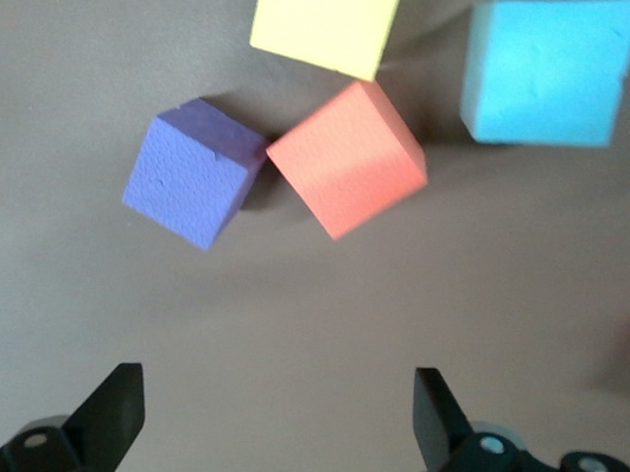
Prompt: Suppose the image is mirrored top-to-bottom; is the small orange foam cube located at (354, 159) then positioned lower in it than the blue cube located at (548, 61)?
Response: no

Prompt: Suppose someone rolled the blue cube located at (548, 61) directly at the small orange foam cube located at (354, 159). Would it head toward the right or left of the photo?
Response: left

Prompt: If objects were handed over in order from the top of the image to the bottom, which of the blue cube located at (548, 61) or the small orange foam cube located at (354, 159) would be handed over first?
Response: the blue cube

